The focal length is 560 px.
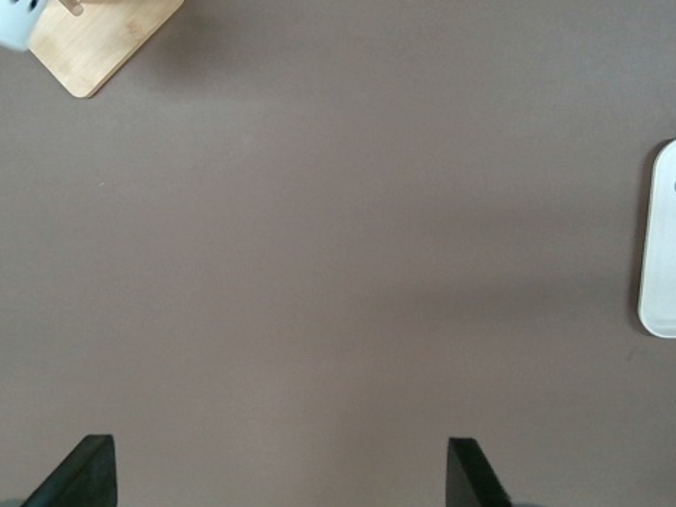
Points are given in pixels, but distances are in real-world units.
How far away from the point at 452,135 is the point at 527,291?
19.4cm

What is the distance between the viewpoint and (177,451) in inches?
26.21

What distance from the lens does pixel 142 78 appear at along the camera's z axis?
586 mm

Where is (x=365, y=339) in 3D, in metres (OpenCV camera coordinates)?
(0.031, 0.098, 0.643)

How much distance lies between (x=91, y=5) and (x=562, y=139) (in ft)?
1.670

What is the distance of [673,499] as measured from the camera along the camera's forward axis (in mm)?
685

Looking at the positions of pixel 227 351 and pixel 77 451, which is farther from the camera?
pixel 227 351

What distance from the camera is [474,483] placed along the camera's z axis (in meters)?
0.125

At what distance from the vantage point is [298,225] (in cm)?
61.7

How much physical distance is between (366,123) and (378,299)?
0.632 feet

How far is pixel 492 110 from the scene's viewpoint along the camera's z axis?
1.960 feet

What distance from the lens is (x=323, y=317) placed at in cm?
63.7

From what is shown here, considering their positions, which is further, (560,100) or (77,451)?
(560,100)

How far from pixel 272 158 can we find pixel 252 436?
12.89 inches

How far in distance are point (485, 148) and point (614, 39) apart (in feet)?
0.553

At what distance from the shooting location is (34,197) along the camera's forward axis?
60.7 cm

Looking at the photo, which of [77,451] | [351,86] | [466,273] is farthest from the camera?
[466,273]

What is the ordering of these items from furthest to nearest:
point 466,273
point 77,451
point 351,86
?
point 466,273
point 351,86
point 77,451

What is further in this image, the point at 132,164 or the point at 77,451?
the point at 132,164

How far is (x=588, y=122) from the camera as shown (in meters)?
0.601

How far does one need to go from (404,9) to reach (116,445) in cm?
59.3

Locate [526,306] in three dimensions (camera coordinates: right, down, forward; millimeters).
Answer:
(211, 59, 638)

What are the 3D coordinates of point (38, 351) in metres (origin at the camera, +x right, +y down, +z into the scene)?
(-0.351, 0.114, 0.640)
